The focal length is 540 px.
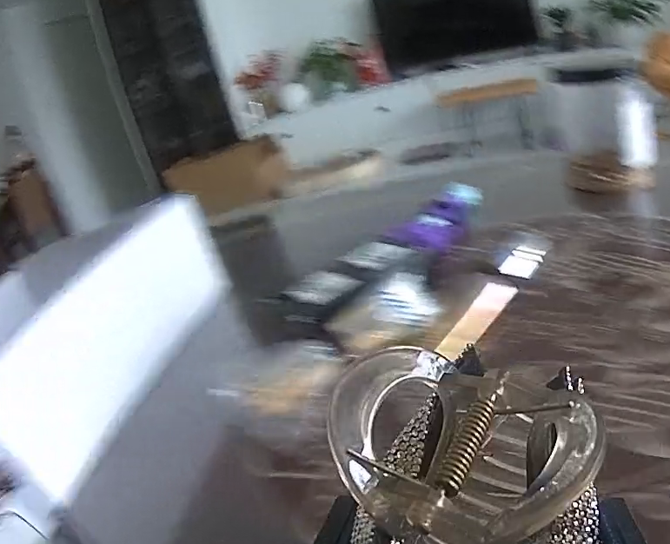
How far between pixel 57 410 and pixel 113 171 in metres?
4.365

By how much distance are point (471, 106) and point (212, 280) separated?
2.497m

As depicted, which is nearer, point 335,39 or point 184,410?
point 184,410

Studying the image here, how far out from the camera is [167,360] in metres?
0.434

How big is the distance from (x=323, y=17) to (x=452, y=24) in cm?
75.4

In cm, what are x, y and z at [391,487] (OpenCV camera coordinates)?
(1.0, 4.1, 9.5)

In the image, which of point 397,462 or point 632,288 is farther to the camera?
point 632,288

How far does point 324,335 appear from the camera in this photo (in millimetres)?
332

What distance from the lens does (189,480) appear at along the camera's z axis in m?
0.291

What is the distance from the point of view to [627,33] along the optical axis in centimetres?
241.3

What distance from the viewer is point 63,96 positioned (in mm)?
3990

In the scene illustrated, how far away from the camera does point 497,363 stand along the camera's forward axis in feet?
0.931

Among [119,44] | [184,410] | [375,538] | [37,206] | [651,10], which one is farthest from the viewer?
[37,206]

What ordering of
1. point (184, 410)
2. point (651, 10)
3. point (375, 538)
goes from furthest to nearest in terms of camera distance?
point (651, 10), point (184, 410), point (375, 538)

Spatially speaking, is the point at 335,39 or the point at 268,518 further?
the point at 335,39

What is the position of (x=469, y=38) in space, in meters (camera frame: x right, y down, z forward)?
(0.662, -1.327, 2.736)

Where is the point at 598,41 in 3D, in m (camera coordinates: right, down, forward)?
(1.327, -1.341, 2.506)

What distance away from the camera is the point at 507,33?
2.653m

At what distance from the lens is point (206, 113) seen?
11.026ft

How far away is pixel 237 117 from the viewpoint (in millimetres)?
3261

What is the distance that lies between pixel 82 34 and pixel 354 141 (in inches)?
106.19

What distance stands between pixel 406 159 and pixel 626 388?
104.77 inches

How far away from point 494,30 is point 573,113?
2593 millimetres
